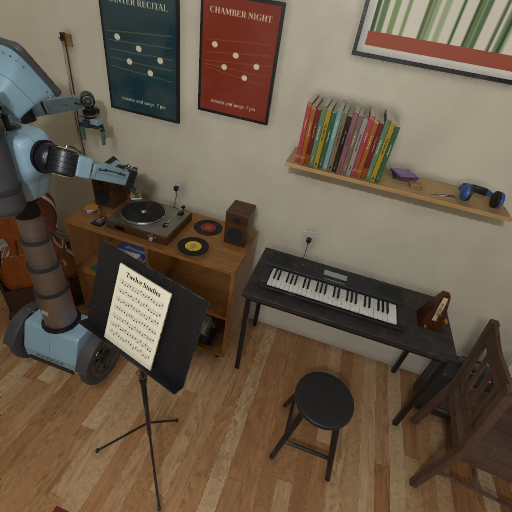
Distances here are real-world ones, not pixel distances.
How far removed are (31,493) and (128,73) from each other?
6.932ft

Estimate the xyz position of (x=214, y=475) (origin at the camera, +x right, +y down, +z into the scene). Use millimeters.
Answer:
(-211, 1114, 1692)

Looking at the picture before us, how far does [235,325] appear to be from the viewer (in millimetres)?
2249

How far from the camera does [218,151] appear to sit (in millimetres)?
1893

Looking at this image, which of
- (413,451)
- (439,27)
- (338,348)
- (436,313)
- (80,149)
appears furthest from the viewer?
(338,348)

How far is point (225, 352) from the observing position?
7.134ft

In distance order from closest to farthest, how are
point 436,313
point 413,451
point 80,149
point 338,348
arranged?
point 436,313 < point 413,451 < point 80,149 < point 338,348

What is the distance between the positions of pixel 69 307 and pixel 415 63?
2.016 m

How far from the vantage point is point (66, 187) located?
2.398 metres

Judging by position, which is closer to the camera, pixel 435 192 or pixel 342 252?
pixel 435 192

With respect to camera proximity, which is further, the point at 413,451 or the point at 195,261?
the point at 413,451

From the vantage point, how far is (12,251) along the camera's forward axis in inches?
81.20

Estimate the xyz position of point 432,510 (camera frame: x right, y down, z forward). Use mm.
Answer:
(901, 1299, 1701)

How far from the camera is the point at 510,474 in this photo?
4.756 ft

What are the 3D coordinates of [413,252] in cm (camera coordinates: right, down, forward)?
(88.8, -2.0, 187.9)

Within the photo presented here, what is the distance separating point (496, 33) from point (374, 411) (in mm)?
2006

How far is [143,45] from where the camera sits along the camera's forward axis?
1.678 m

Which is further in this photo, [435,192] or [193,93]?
[193,93]

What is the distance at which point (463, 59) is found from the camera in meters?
1.343

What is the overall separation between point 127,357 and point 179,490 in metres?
0.924

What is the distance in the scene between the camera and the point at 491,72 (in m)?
1.340

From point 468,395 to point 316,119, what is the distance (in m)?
1.475

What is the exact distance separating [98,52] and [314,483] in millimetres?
2540
